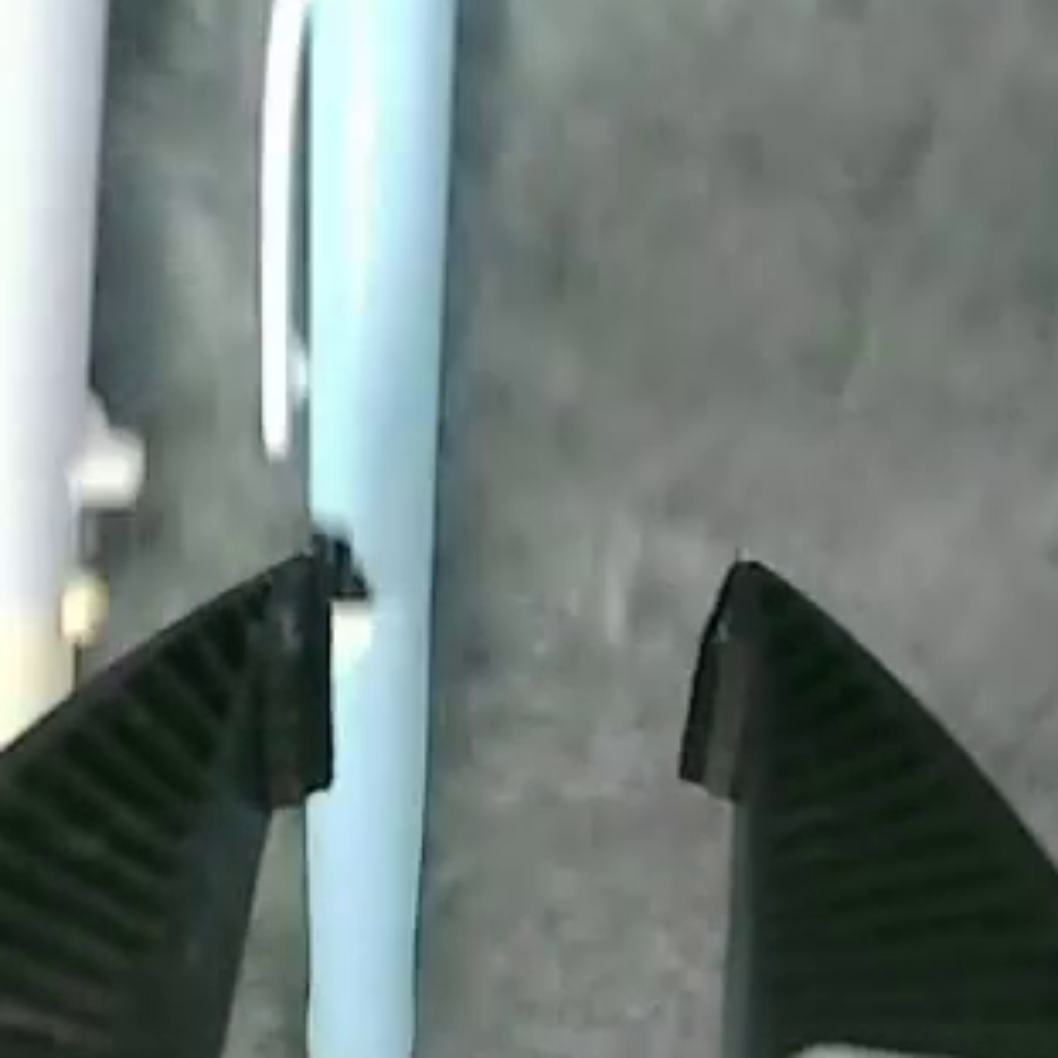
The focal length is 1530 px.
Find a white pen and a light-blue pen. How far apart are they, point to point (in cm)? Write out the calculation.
White pen: at (18, 168), depth ≈ 12.5 cm
Light-blue pen: at (372, 409), depth ≈ 13.2 cm
Difference across the image ≈ 3.5 cm
Depth difference = 13.2 − 12.5 = 0.7 cm
Straight-line distance = √(difference across the image² + depth difference²) = √(3.5² + 0.7²) = 3.6 cm
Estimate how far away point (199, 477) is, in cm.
14.2
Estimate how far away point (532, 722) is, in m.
0.15
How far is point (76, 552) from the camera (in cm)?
14.0
